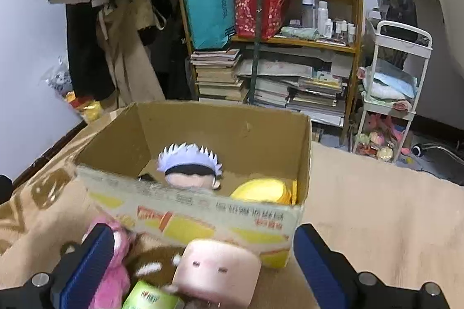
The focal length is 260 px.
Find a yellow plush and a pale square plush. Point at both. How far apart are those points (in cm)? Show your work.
Yellow plush: pixel (261, 191), depth ≈ 27.6 cm
Pale square plush: pixel (218, 274), depth ≈ 21.3 cm
Gap in the image plane ≈ 8.4 cm
Depth gap = 27.6 − 21.3 = 6.3 cm
Total distance = √(gap in the image plane² + depth gap²) = √(8.4² + 6.3²) = 10.5 cm
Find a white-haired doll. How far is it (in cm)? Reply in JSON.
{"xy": [189, 168], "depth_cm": 32.9}
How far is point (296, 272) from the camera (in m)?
0.25
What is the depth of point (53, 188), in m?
0.42
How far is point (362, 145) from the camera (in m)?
0.86
